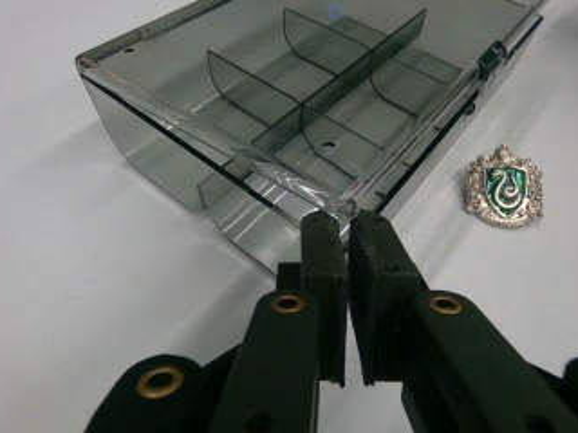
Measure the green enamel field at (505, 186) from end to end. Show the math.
Actual size ≈ 2.3 cm
Edge pixels: (505, 166), (505, 215)
Size in the image = 215 - 166 = 49 px
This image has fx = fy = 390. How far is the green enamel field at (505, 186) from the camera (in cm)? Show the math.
Depth = focal length * actual size / size in the image = 390 * 2.3 / 49 = 18.3 cm
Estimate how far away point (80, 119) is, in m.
0.198
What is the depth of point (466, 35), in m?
0.225
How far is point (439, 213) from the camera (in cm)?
17.9
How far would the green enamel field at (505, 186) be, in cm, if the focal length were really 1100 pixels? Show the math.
Depth = focal length * actual size / size in the image = 1100 * 2.3 / 49 = 51.6 cm
